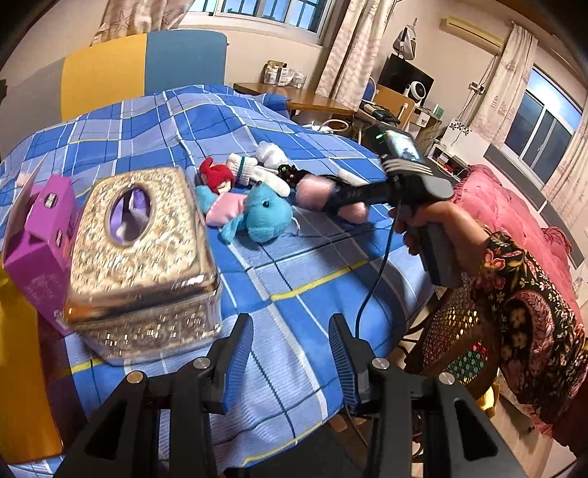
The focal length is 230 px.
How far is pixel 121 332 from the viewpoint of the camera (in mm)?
113

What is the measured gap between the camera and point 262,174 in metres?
0.39

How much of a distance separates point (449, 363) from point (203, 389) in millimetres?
314

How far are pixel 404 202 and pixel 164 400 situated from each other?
0.883 feet

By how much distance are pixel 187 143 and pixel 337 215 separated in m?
0.39

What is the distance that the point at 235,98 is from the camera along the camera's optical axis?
27.73 inches

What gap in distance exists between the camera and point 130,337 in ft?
0.39

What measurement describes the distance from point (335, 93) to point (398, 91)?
1009mm

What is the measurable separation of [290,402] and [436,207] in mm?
253

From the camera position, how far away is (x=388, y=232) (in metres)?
0.41

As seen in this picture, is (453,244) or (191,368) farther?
(453,244)

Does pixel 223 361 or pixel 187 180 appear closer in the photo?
pixel 223 361

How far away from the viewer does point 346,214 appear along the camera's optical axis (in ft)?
1.25

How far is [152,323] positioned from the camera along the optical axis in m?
0.12

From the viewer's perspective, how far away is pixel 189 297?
0.13 m

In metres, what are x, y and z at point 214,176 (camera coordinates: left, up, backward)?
(0.124, 0.099, -0.338)

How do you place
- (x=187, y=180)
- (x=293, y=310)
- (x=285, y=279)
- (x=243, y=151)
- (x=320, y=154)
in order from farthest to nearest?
(x=320, y=154)
(x=243, y=151)
(x=285, y=279)
(x=293, y=310)
(x=187, y=180)

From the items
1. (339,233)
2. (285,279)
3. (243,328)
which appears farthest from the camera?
(339,233)

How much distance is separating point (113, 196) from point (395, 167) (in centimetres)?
29.1

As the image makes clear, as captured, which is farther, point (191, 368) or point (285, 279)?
point (285, 279)

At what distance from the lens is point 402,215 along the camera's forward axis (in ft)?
0.86

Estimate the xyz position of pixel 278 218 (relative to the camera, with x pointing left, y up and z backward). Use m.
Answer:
(0.020, 0.026, -0.291)

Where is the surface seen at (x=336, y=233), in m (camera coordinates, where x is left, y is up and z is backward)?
(-0.067, 0.009, -0.360)
